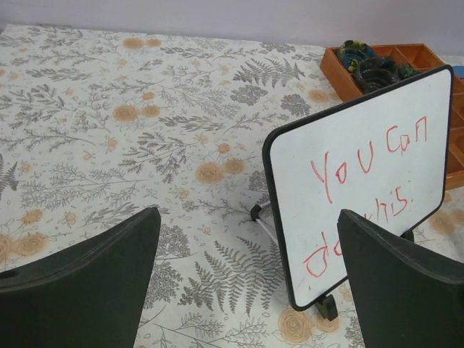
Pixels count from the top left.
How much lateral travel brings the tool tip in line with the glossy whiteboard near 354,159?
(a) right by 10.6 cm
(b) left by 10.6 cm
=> a
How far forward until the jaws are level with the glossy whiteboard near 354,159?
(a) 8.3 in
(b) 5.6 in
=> b
